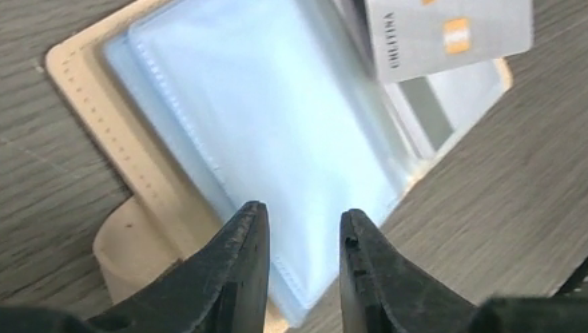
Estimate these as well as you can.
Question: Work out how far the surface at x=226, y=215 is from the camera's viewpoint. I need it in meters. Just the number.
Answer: 0.159

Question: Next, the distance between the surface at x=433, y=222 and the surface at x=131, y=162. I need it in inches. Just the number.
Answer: 4.9

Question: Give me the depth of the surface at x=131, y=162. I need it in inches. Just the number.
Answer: 5.9

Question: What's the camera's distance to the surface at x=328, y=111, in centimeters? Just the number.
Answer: 18.3

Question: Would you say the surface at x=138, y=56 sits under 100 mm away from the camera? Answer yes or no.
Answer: No.

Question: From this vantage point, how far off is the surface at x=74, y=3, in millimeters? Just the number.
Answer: 143

